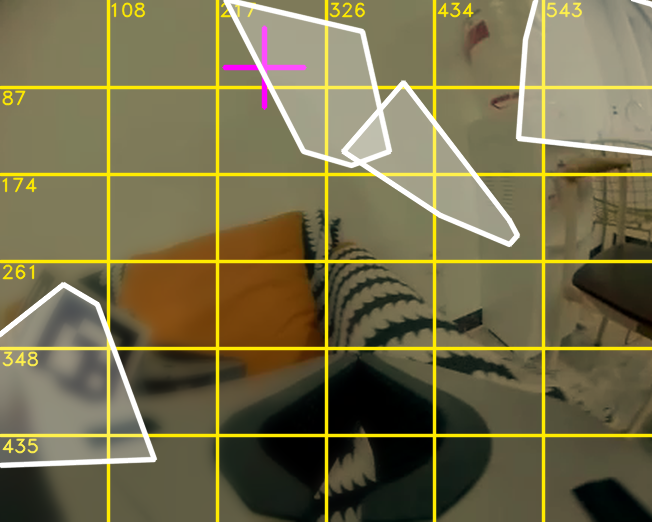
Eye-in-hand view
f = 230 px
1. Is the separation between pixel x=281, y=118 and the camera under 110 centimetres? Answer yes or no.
yes
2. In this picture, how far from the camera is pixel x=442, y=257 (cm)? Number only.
77.8
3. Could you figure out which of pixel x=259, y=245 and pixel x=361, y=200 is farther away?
pixel x=361, y=200
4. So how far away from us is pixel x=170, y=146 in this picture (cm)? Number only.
60.2
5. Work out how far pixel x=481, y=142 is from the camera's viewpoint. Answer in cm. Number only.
58.5
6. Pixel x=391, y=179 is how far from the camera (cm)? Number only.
68.4
